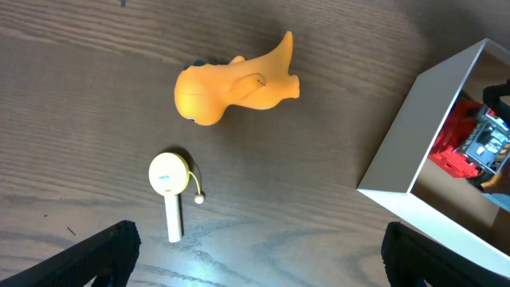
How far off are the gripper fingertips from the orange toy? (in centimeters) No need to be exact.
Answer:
19 centimetres
